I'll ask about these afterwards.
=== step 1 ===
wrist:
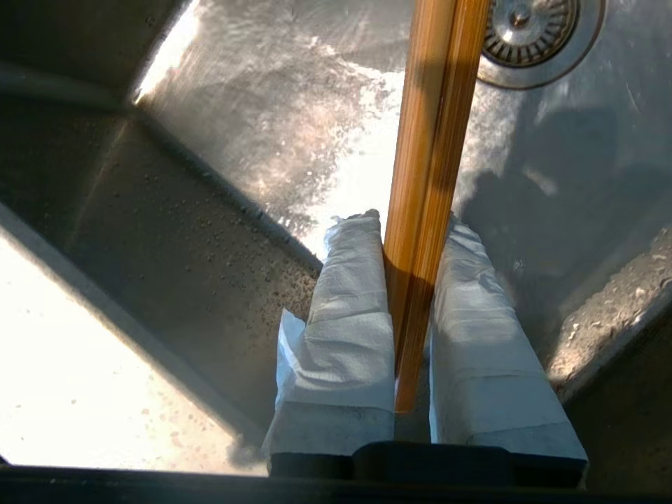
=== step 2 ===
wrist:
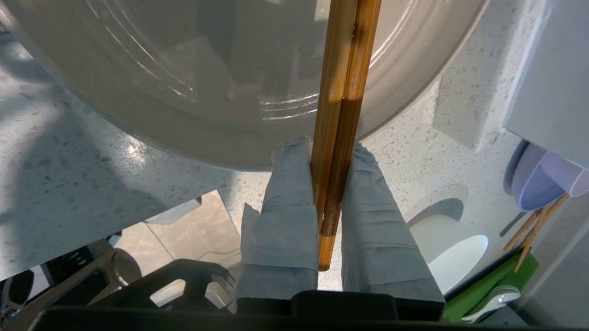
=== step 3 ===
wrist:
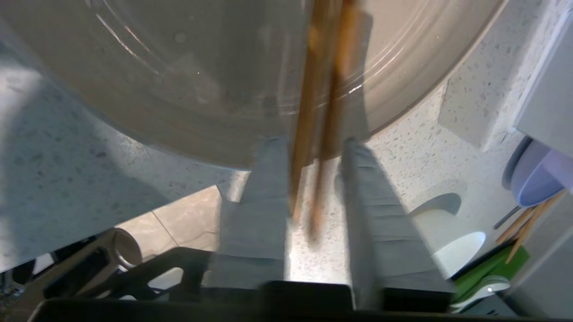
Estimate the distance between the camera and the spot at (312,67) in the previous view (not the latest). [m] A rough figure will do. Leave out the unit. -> 0.16
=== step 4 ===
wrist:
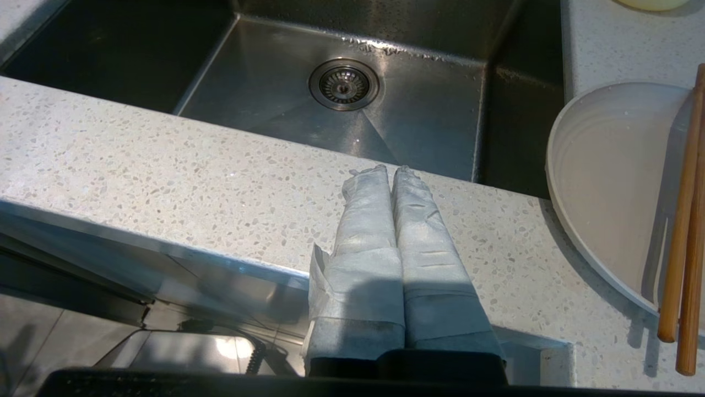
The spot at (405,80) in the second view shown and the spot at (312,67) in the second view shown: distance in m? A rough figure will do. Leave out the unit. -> 0.05
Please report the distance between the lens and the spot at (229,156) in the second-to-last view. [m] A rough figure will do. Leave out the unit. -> 0.13
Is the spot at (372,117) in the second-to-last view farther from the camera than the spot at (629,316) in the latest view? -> No
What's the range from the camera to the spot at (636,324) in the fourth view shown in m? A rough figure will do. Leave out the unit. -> 0.21
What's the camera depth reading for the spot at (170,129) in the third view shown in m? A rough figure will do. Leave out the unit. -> 0.12
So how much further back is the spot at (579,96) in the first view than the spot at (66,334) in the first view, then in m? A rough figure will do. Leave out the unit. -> 0.13
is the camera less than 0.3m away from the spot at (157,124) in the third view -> Yes
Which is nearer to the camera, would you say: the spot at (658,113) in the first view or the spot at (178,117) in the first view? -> spot at (658,113) in the first view
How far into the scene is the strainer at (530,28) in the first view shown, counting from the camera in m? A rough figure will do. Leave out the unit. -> 0.35
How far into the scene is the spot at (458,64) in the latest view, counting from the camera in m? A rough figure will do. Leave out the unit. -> 0.62
